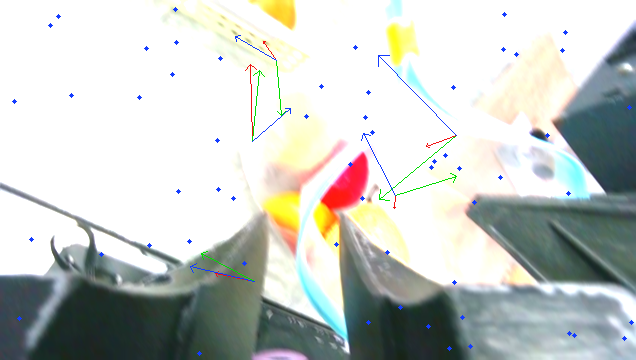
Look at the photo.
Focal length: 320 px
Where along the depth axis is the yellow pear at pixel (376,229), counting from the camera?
10.0 in
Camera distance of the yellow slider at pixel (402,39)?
5.2 in
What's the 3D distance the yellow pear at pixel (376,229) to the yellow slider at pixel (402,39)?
6.1 in
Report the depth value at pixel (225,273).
3.1 in
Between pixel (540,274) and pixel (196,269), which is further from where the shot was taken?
pixel (540,274)
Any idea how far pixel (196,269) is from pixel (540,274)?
6.0 in
